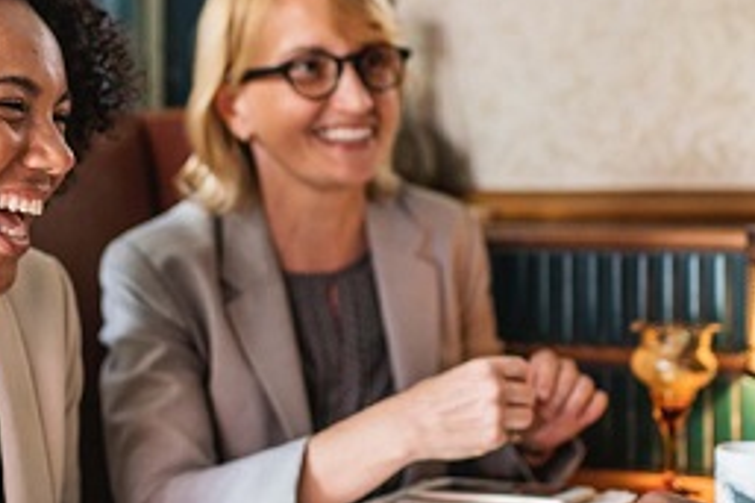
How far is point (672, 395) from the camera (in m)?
2.49
